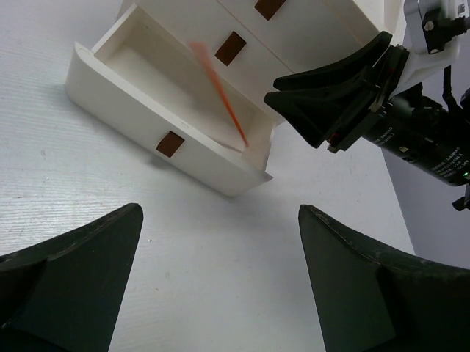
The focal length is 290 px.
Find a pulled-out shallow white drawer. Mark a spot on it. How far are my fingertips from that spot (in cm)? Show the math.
Where the fingertips would meet: pixel (219, 211), depth ≈ 14.9 cm
Pulled-out shallow white drawer: pixel (139, 81), depth ≈ 39.4 cm
Ahead = object depth - fingertip depth = 39.4 - 14.9 = 24.5 cm
Right of the fingertips ≈ -11.8 cm
Down from the fingertips ≈ -15.1 cm
Distance = sqrt(ahead^2 + right^2 + down^2) = sqrt(24.5^2 + (-11.8)^2 + (-15.1)^2) = 31.1 cm
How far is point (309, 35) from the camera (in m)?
0.31
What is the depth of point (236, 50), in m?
0.34
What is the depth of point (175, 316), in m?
0.33
